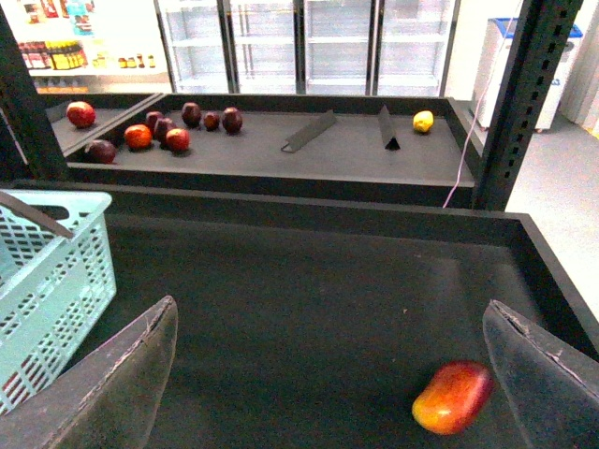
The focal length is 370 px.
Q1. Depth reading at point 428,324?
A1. Around 24.0 inches.

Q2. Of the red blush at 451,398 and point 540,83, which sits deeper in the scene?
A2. Point 540,83.

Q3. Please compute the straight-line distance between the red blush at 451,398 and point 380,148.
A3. Around 34.7 inches.

